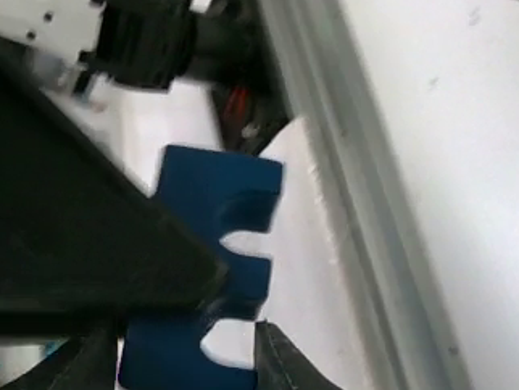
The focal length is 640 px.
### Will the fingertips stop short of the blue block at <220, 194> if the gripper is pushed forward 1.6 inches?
no

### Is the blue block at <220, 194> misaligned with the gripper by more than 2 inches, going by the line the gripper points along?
no

